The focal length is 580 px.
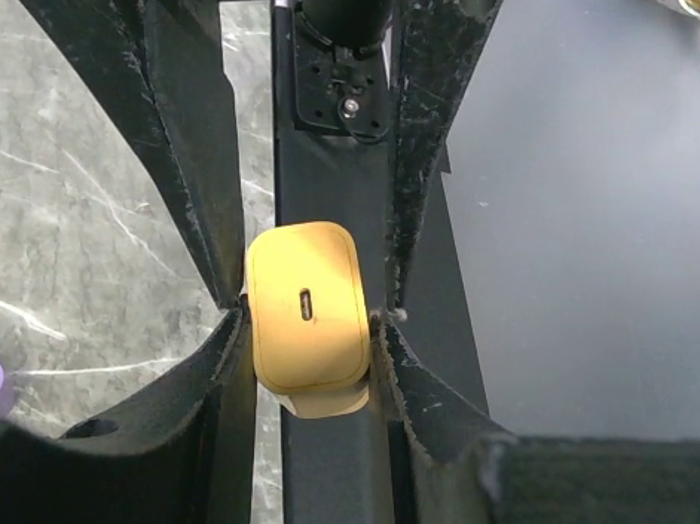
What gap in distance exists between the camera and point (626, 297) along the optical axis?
0.41 m

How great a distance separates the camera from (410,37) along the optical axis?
0.09 meters

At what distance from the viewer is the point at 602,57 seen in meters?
0.56

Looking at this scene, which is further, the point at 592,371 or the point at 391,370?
the point at 592,371

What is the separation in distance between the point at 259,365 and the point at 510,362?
0.25 metres

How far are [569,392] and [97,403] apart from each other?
0.27 m

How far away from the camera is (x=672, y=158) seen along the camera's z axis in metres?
0.52

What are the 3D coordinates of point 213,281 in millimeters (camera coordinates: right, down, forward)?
(-32, 4, 134)

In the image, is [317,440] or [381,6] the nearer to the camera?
[317,440]

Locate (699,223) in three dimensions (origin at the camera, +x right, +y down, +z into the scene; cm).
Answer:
(29.4, -3.3, 48.8)

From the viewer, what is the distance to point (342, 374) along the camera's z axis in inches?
5.18

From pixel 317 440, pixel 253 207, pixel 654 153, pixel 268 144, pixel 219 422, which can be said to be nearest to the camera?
pixel 219 422

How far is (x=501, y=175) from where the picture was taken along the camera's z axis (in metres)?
0.42

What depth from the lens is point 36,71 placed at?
33.1 cm

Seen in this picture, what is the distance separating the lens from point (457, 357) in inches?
13.27

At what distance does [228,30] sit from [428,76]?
34.4cm

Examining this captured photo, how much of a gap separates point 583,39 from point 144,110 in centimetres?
56.2

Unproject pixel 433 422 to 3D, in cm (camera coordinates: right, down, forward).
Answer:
(1.2, 2.2, 8.1)

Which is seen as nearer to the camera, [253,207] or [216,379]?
[216,379]

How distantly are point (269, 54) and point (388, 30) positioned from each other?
0.10m

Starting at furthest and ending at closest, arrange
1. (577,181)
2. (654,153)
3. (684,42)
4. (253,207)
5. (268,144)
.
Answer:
(684,42) → (654,153) → (577,181) → (268,144) → (253,207)

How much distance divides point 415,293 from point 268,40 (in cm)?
21.0

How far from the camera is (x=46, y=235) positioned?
0.950 ft
